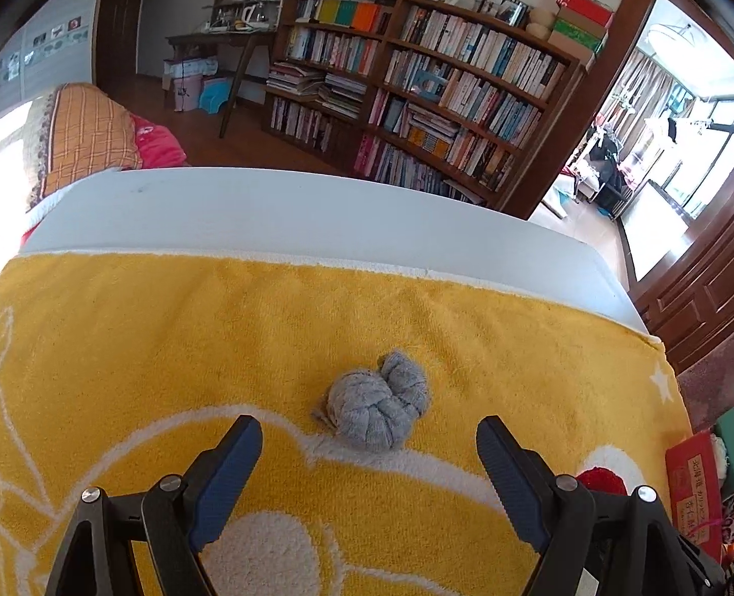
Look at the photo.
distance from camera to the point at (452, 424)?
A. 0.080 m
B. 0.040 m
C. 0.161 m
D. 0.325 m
C.

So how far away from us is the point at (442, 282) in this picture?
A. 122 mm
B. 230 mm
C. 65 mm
B.

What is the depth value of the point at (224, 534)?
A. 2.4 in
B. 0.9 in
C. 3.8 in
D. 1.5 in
C.

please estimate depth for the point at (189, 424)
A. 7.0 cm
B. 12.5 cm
B.

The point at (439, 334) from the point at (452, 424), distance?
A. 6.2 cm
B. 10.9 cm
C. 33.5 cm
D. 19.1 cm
A.

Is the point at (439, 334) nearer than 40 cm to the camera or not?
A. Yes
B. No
A.

